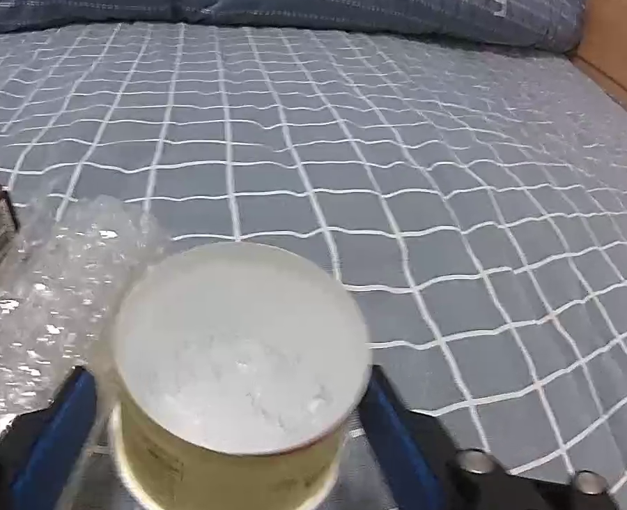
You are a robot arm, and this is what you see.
Q1. Report the depth value at the spot at pixel [478, 3]. Report lengths in cm.
A1. 68.7 cm

Q2. Find which of the spot at pixel [595, 247] and the spot at pixel [543, 153] lies farther from the camera.
A2. the spot at pixel [543, 153]

Q3. Quick one: the spot at pixel [170, 56] nearer the lens than the spot at pixel [365, 198]? Yes or no?
A3. no

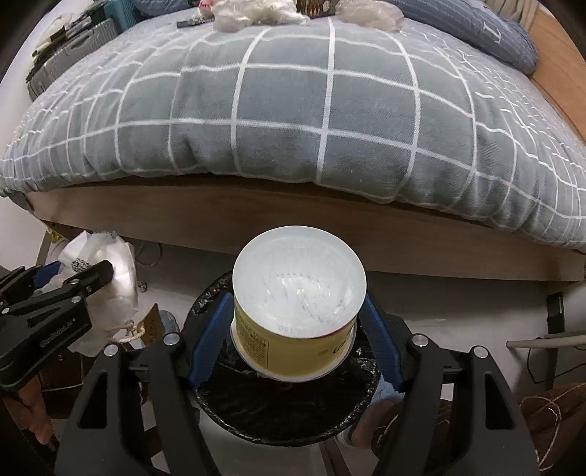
Q4. Report the depth value at the spot at pixel [338, 216]. Report lengths in cm.
A4. 19.7 cm

Q5. Find which of the spot at pixel [413, 317] and the spot at pixel [403, 112] lies farther from the camera.
A5. the spot at pixel [413, 317]

Q6. Quick one: the spot at pixel [301, 188] nearer the lens than the spot at pixel [201, 95]? Yes or no?
A6. no

